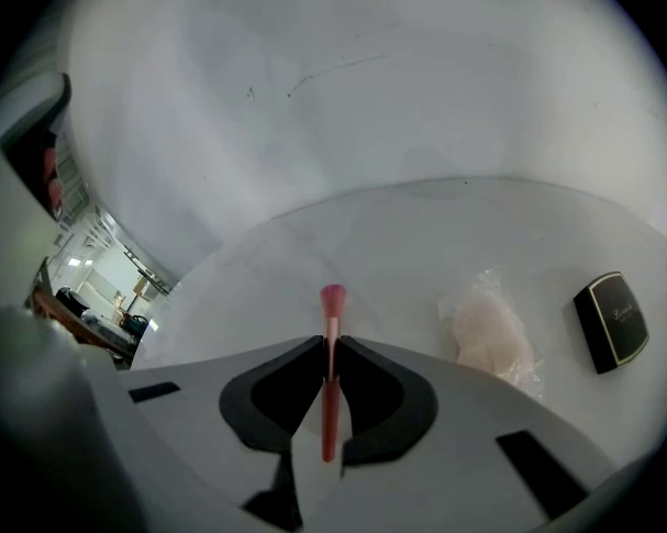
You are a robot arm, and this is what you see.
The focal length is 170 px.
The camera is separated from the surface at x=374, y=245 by 20 cm.
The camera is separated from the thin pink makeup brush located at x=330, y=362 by 10 cm.
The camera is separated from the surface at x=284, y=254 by 26 cm.
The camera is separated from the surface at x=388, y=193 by 25 cm.
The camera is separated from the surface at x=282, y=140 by 22 cm.
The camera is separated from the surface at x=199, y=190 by 36 cm.
